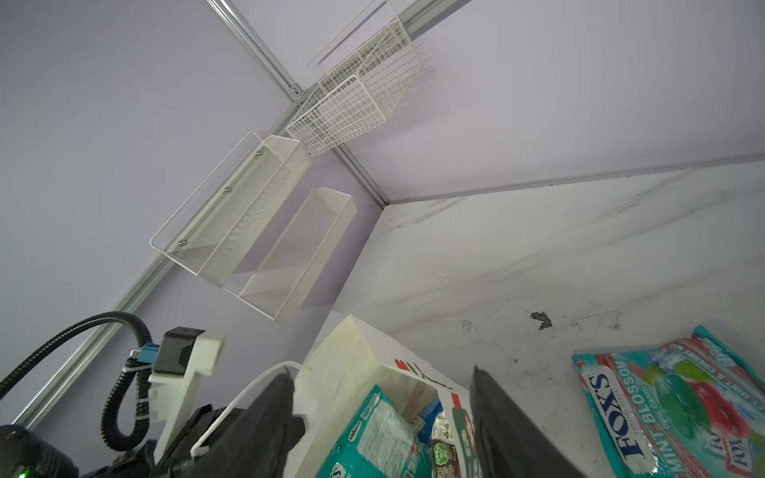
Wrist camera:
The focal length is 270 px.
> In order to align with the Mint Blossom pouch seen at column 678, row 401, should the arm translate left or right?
right
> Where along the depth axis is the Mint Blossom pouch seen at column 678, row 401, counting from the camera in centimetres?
~26.3 centimeters
